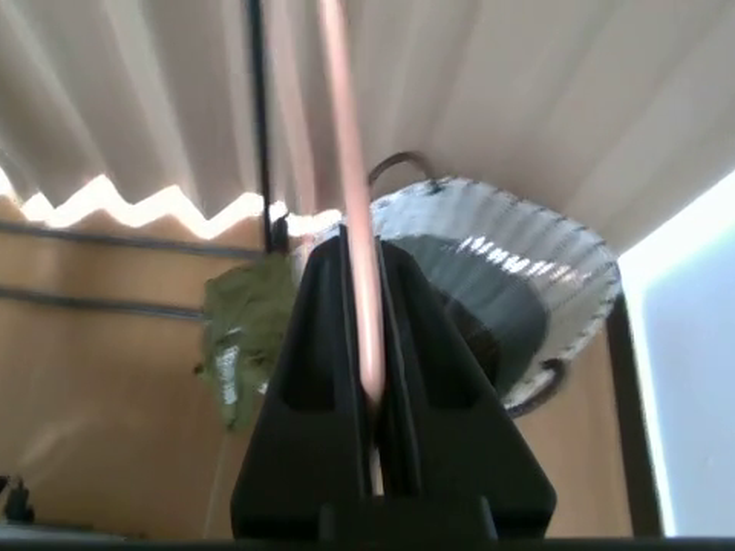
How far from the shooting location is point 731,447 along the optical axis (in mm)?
872

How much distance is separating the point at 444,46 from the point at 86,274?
841 millimetres

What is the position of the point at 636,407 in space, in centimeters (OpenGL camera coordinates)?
(54.7, -27.1, -106.6)

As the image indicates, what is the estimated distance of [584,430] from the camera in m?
1.080

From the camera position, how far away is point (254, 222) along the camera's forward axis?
1152 millimetres

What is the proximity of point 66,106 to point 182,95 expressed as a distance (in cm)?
21.4

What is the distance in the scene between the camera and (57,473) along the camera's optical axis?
86.5cm

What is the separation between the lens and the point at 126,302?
3.332 ft

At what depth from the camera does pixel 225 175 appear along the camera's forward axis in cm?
104.7

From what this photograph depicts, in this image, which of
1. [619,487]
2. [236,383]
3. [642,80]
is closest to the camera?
[236,383]

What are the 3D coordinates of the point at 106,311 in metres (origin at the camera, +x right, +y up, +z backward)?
(-0.548, -0.076, -1.004)

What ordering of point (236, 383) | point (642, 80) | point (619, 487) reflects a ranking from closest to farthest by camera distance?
point (236, 383)
point (642, 80)
point (619, 487)

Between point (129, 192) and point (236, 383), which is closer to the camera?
point (236, 383)

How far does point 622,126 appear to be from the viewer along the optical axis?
860 mm

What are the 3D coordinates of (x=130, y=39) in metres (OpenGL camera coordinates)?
(-0.357, 0.358, -0.724)

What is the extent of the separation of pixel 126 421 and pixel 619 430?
100.0cm

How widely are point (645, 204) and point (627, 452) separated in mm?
498

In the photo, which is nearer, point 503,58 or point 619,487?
point 503,58

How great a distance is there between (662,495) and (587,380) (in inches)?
9.86

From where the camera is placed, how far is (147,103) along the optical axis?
0.844m

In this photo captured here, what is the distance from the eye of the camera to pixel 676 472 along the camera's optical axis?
0.978 meters

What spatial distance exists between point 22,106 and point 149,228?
0.352 meters

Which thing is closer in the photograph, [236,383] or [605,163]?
[236,383]
